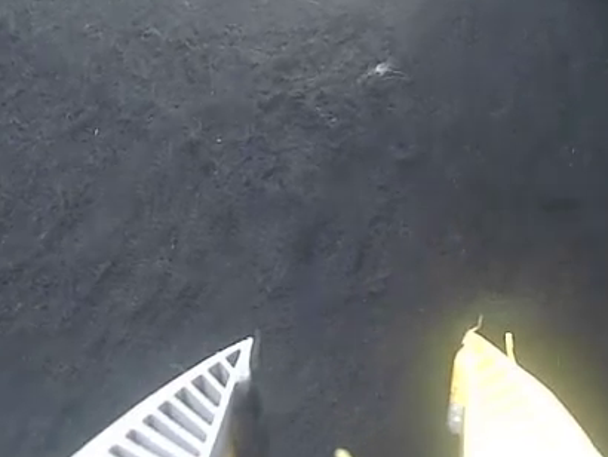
Operator: Give the depth of pixel column 137, row 163 relative to the camera.
Robot: About 0.244 meters from the camera.
Operator: What's the camera depth reading for pixel column 123, row 451?
Robot: Maybe 0.096 meters.
Operator: For this image, determine the depth of pixel column 153, row 303.
Robot: Around 0.213 meters.
Operator: For this image, is the camera closer to pixel column 39, row 331 or not, when compared with pixel column 324, row 144?
Robot: yep
Operator: Tell me how far it is between pixel column 324, row 144 and pixel column 297, row 147.
Robot: Looks like 0.010 meters.
